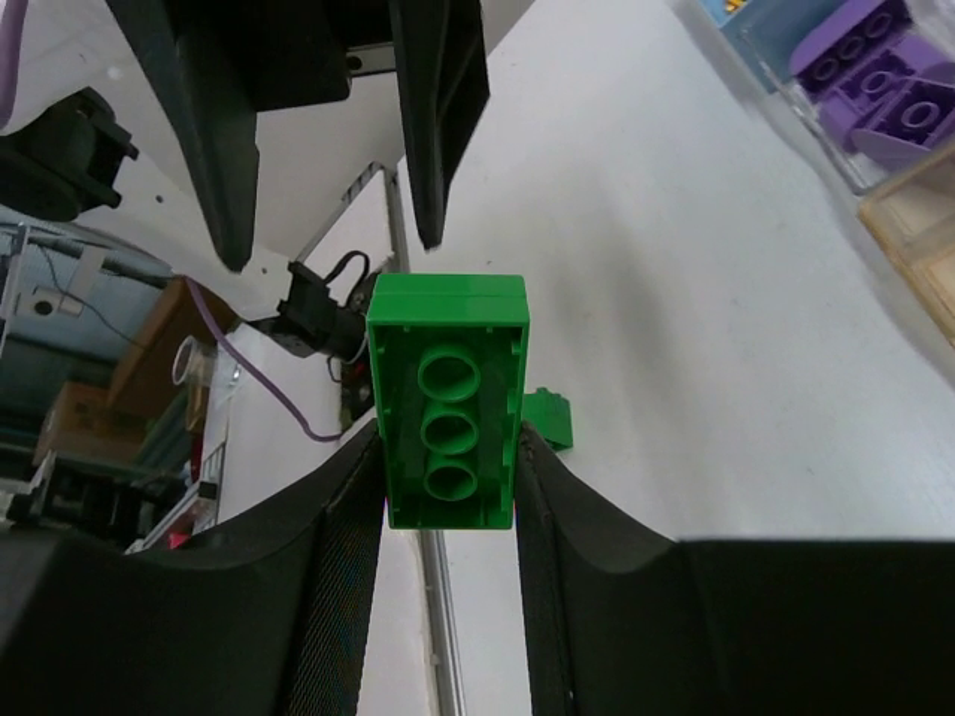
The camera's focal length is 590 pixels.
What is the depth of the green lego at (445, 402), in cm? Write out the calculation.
Real size ≈ 3.1 cm
Edges: (376, 402), (521, 402)
Size in the image = 521 - 376 = 145 px
Distance = focal length × real size / size in the image = 590 × 3.1 / 145 = 12.6 cm
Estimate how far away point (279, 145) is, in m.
0.860
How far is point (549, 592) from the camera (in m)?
0.078
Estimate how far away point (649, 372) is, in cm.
40.8
